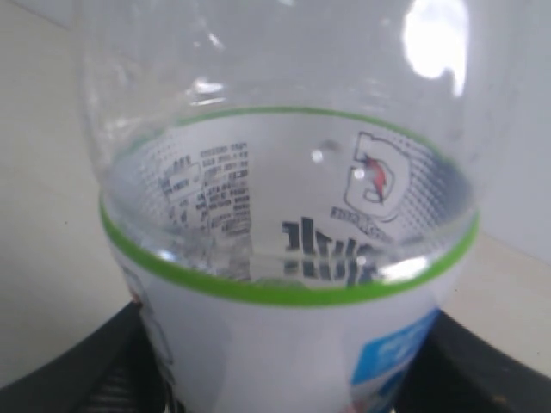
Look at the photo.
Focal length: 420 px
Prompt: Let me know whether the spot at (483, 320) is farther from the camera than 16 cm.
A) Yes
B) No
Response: A) Yes

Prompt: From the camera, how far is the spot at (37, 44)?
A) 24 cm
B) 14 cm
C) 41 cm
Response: C) 41 cm

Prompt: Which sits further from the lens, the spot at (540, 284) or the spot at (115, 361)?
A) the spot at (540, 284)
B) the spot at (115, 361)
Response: A) the spot at (540, 284)

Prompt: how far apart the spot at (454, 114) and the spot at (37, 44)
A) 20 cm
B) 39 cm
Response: B) 39 cm

